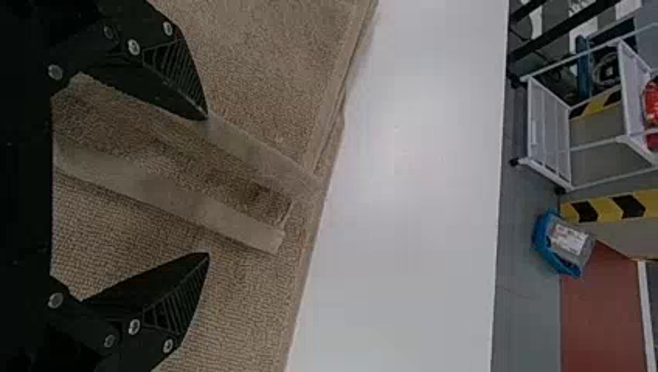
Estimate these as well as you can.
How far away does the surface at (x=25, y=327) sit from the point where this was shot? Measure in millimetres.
approximately 96 mm

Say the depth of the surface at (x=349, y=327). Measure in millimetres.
approximately 233 mm

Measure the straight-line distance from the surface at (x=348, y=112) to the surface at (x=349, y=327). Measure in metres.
approximately 0.16 m

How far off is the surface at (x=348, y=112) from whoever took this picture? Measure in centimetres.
approximately 28 cm

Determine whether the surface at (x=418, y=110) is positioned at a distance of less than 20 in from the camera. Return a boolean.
true

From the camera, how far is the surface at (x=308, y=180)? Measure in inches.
approximately 9 in

